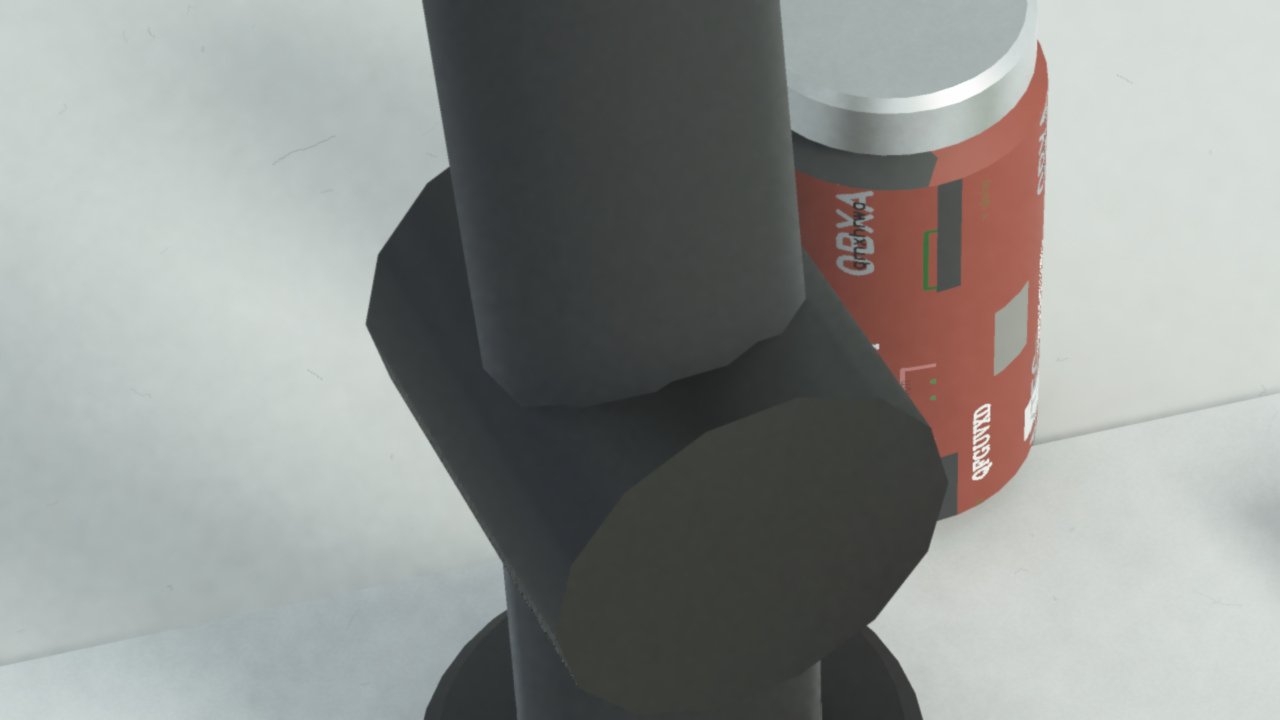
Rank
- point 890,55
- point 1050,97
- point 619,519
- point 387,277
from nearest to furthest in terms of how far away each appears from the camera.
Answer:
point 619,519 → point 387,277 → point 890,55 → point 1050,97

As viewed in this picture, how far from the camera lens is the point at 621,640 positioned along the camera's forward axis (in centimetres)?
79.8

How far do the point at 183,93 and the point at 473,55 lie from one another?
0.35 metres

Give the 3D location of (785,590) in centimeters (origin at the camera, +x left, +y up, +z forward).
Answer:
(-2.5, -3.9, 80.9)

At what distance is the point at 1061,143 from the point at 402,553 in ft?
0.60

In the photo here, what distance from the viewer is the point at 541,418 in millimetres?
790

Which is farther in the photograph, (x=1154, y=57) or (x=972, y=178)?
(x=1154, y=57)

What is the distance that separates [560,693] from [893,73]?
0.441 ft

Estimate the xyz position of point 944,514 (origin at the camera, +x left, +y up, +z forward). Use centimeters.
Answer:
(-6.2, -3.2, 96.6)

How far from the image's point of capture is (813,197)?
0.90 m

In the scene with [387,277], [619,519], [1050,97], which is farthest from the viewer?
[1050,97]

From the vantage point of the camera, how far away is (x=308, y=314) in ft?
3.36

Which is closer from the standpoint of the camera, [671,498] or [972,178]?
[671,498]

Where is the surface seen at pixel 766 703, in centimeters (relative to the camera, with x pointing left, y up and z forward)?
(-2.3, -6.2, 85.2)

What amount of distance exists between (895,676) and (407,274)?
0.14m

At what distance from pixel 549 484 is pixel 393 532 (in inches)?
7.90

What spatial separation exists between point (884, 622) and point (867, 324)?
70 mm

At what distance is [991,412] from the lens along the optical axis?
95.1cm

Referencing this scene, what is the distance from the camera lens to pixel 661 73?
72.6 cm

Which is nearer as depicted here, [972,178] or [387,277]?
[387,277]

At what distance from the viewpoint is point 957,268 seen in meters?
0.91

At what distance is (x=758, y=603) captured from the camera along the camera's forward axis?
0.81m

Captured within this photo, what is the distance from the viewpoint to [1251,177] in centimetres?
104.2
